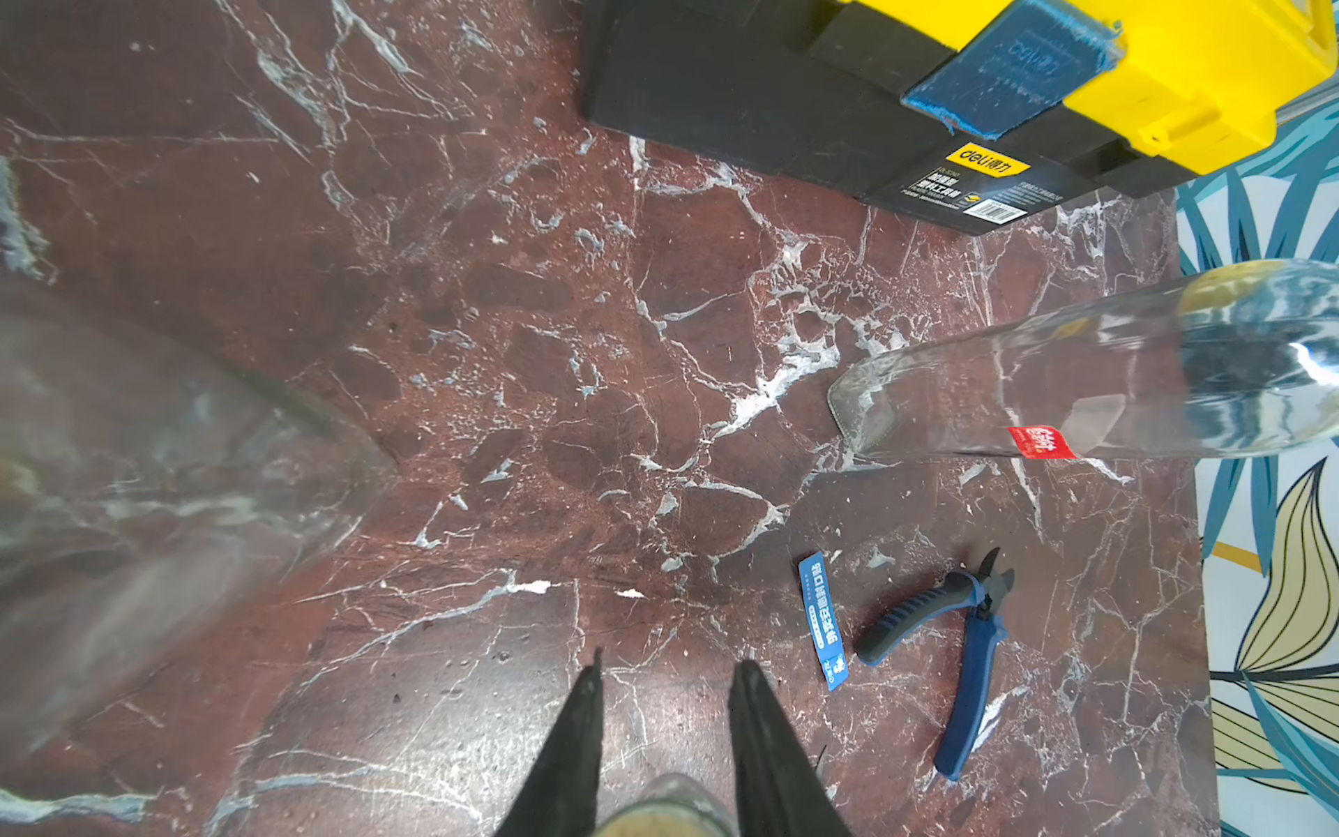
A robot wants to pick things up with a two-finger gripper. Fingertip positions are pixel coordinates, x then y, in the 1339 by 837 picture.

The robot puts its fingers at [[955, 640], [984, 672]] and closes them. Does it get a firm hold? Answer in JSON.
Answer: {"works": true}

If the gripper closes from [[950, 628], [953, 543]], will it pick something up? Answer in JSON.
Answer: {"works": true}

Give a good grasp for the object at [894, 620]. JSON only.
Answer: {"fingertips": [[952, 617], [964, 553]]}

